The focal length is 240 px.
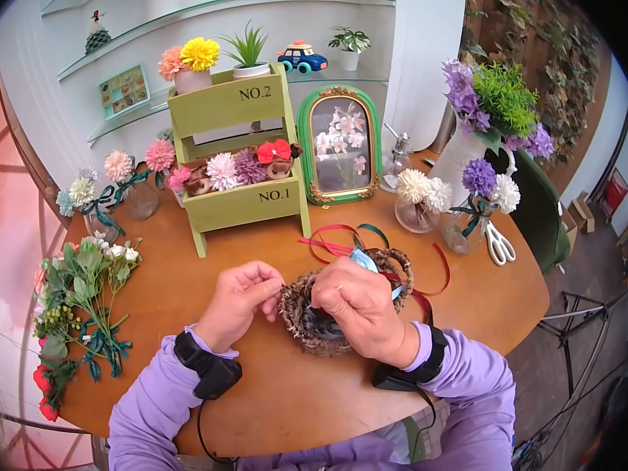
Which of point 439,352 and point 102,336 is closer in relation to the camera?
point 439,352

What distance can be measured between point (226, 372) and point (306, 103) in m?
0.440

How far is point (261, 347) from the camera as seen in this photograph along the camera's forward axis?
0.336 m

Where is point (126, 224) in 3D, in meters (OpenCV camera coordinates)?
(-0.471, -0.032, 0.472)

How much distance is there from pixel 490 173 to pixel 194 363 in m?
0.509

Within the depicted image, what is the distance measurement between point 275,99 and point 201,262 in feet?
1.057

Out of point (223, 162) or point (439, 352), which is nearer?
point (439, 352)

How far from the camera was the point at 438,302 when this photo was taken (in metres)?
0.375

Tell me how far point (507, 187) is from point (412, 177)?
0.177 m

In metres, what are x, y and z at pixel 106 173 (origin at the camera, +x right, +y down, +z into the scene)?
(-0.416, -0.131, 0.340)

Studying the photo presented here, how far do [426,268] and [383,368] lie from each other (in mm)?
224

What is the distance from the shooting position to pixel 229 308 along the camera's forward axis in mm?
253

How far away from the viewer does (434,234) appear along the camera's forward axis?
0.456 metres

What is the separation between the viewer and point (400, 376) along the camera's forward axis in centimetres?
25.6

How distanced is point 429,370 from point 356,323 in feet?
0.407

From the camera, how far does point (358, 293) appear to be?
211 millimetres

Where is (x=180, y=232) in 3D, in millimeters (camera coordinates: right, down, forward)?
(-289, -8, 465)

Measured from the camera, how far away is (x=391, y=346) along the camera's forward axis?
21.9 cm

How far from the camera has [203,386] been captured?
0.222 meters

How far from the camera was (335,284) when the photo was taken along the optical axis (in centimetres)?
21.4
